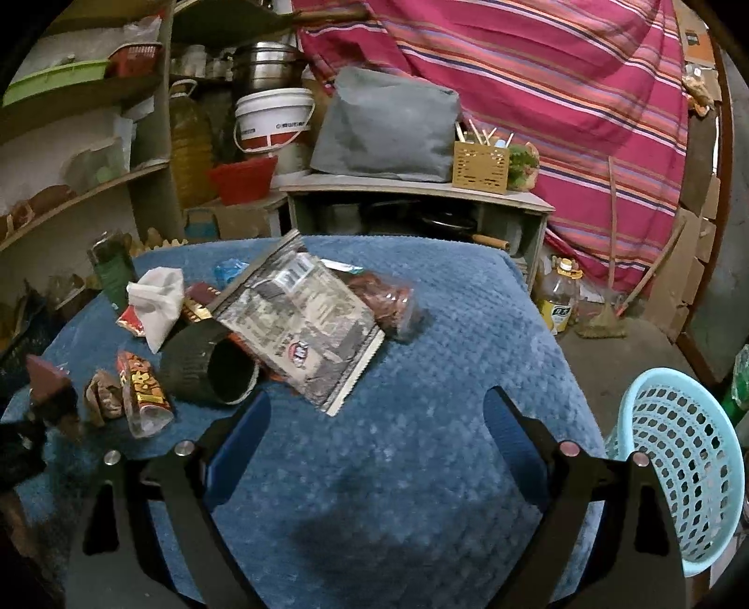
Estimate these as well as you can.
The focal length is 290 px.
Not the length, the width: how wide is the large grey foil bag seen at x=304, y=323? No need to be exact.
5 inches
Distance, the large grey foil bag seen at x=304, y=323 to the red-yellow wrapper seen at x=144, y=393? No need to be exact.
6 inches
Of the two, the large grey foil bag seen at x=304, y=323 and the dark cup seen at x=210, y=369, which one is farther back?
the large grey foil bag
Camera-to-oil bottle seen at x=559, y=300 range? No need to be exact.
37 inches
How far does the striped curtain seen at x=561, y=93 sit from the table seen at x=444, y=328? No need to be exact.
46 inches
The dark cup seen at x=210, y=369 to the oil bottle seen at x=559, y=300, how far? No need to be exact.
44 inches
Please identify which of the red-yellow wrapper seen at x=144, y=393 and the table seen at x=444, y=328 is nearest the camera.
the red-yellow wrapper
